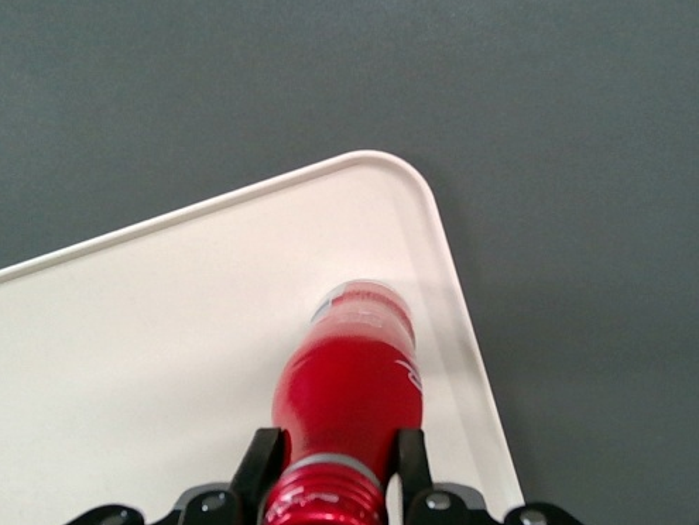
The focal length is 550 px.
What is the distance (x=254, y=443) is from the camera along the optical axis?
0.464ft

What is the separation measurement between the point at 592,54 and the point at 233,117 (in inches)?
6.92

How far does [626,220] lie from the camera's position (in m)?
0.270

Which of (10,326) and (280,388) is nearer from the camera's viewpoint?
(280,388)

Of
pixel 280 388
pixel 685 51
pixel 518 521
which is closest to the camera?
pixel 518 521

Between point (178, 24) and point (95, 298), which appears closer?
point (178, 24)

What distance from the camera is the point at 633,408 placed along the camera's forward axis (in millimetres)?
289

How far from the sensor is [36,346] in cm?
29.6

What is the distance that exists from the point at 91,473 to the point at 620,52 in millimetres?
356

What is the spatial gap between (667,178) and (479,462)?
0.585 feet

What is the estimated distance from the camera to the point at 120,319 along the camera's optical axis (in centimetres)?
29.1

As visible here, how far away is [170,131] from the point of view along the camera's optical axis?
27.3 cm

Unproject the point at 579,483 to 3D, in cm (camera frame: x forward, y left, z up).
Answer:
(29.9, -13.0, -12.5)

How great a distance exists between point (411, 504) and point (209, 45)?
233 mm

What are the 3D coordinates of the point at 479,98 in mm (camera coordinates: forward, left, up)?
(263, -63, 80)

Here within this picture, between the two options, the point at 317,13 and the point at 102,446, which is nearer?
the point at 317,13

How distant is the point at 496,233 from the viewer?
27.5 cm

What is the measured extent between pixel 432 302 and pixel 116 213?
0.169 m

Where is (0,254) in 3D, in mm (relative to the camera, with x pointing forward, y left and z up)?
(289, 183, 4)

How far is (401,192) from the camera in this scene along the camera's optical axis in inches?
10.66

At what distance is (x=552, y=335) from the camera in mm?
283

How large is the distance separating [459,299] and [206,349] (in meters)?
0.136

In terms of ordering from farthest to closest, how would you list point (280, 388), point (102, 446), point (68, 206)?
1. point (102, 446)
2. point (68, 206)
3. point (280, 388)
